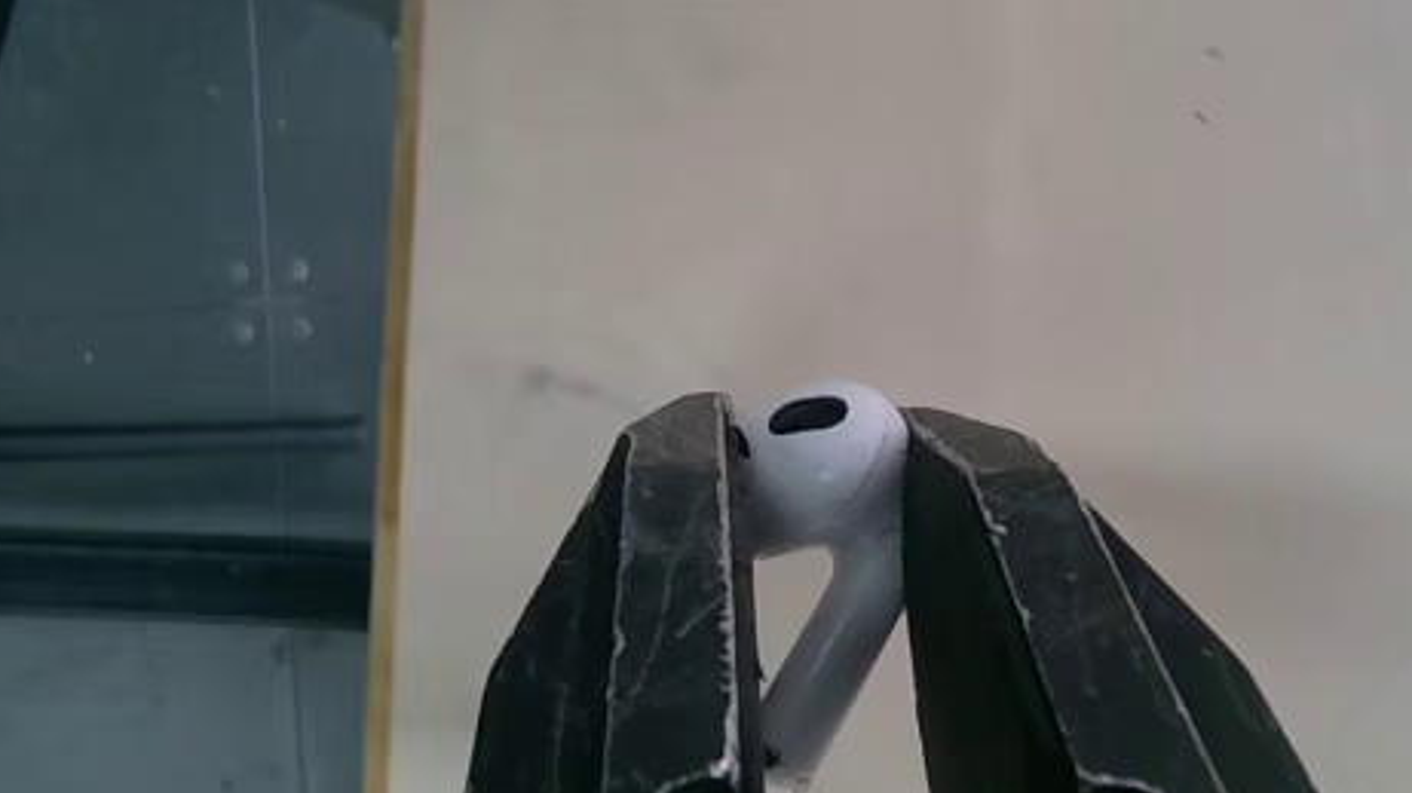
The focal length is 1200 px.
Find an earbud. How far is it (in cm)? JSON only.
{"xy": [816, 479], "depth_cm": 9.5}
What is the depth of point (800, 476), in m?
0.10
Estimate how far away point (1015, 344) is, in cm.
10.0
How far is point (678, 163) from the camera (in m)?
0.10
